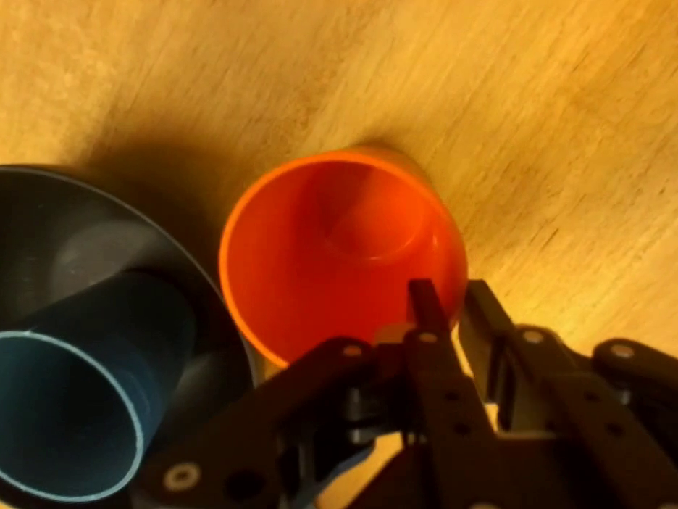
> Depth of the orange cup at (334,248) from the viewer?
I'd say 0.25 metres.
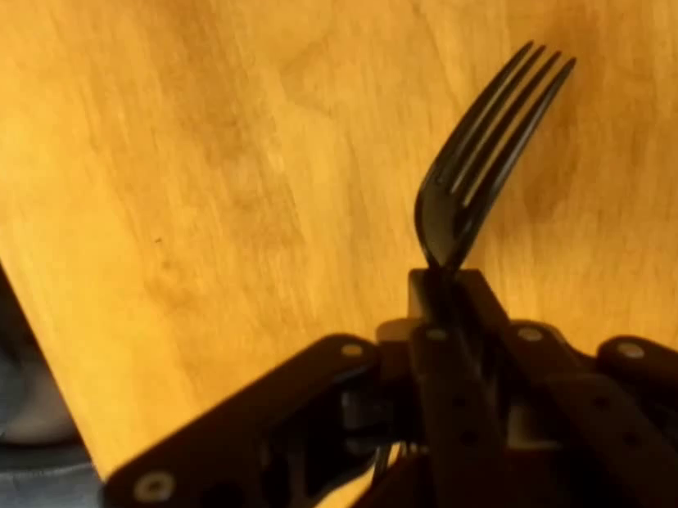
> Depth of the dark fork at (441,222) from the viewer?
I'd say 0.16 metres.
